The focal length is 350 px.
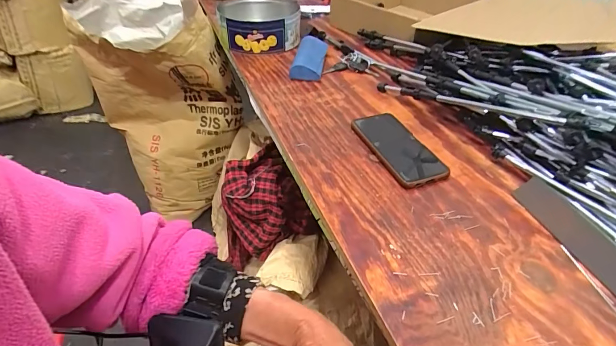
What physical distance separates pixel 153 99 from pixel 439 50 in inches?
36.99

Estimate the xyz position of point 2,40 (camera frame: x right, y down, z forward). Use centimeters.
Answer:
(-147.6, -63.9, 171.1)

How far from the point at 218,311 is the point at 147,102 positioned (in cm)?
103.9

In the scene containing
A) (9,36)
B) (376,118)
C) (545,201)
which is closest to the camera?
(545,201)

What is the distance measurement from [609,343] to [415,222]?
0.20 metres

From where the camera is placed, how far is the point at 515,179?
50.2 centimetres

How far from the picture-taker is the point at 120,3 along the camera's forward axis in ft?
3.80

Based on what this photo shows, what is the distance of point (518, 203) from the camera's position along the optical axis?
459 millimetres

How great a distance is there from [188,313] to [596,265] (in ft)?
1.45

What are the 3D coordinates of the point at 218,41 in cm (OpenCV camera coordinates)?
(-25.4, -37.2, 100.0)

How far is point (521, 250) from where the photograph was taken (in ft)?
1.32

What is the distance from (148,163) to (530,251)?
1241 mm

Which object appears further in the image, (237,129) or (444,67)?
(237,129)

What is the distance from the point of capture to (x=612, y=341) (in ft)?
1.07

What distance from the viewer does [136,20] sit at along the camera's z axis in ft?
3.98

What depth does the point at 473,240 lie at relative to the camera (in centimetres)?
41.3

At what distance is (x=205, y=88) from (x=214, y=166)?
341 millimetres

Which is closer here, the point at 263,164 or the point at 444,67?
the point at 444,67

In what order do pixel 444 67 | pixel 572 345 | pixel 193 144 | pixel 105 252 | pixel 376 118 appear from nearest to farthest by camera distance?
pixel 105 252, pixel 572 345, pixel 376 118, pixel 444 67, pixel 193 144

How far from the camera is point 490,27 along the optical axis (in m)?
1.21

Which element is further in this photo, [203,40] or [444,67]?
[203,40]

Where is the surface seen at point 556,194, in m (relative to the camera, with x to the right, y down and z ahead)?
(0.312, 0.027, 0.445)

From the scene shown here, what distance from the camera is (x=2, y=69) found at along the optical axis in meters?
1.79
